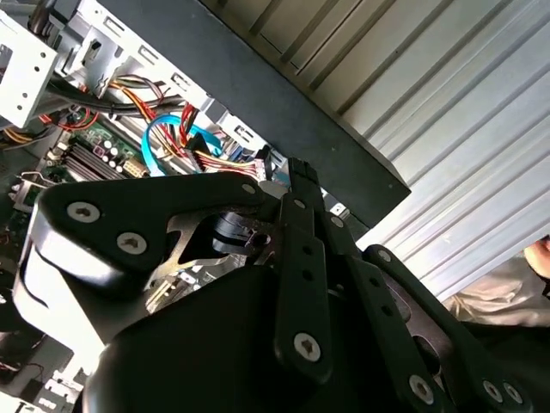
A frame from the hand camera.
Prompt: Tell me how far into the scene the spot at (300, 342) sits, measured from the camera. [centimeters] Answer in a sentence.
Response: Its depth is about 6.7 cm.

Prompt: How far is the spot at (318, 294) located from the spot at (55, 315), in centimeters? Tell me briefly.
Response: About 6.2 cm, straight-line.

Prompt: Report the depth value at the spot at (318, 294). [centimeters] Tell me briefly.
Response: Roughly 8.1 cm.

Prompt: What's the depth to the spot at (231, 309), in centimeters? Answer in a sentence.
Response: It's about 7.6 cm away.

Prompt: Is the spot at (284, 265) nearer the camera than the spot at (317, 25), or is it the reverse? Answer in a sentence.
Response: The spot at (284, 265) is nearer.

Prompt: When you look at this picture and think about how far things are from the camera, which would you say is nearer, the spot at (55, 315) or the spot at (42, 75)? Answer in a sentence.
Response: The spot at (55, 315) is nearer the lens.

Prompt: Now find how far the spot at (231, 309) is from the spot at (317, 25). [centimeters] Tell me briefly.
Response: Best guess: 32.3 cm.

